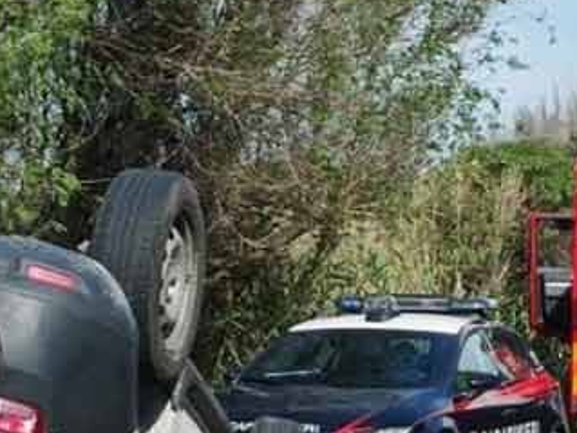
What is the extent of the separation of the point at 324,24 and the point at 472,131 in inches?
110

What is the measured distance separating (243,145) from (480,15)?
2608 millimetres

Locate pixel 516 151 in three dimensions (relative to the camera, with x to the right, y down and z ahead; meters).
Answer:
(3.14, -0.90, 31.10)

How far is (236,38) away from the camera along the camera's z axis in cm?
1773

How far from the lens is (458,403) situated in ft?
49.5

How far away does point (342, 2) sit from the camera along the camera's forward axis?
1815 cm

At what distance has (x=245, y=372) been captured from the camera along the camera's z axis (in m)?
15.7

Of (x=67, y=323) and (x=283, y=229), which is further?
(x=283, y=229)

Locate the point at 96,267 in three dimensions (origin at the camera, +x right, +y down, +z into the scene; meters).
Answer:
(-0.57, 0.15, 6.59)

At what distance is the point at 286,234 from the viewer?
20.3 metres

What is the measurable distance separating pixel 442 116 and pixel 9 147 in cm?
503

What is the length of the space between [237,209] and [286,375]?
170 inches

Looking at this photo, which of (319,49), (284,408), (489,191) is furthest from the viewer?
(489,191)

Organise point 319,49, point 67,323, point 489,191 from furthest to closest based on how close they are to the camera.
point 489,191 → point 319,49 → point 67,323

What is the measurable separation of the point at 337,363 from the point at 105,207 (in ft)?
28.5

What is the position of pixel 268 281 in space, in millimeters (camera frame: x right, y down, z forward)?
(-189, 619, 21227)

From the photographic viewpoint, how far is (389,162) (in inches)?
782

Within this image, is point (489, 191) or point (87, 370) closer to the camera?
point (87, 370)

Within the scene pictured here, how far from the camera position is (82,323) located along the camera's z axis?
21.0 feet

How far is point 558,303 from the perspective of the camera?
2165 centimetres

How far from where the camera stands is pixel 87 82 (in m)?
17.7

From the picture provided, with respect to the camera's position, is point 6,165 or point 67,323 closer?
point 67,323

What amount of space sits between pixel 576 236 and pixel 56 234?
5727 millimetres
